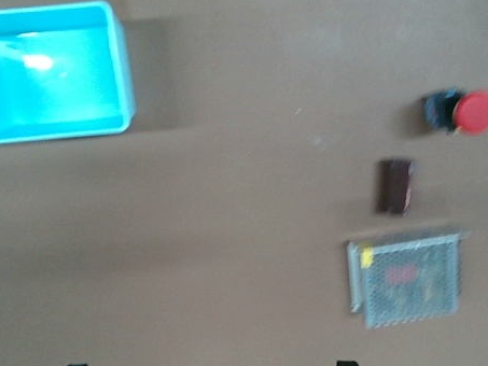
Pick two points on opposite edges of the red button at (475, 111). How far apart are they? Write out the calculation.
Real span ≈ 3.9 cm
Opposite edges: (475, 90), (475, 134)
Span in pixels = 134 - 90 = 44 px
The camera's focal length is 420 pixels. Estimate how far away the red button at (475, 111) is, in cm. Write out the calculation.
Distance = focal length · real span / span in pixels = 420 · 3.9 / 44 = 37.2 cm
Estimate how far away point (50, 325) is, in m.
0.510
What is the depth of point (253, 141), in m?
0.455
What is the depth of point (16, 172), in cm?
45.2
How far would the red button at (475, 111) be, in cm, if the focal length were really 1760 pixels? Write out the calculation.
Distance = focal length · real span / span in pixels = 1760 · 3.9 / 44 = 156.0 cm
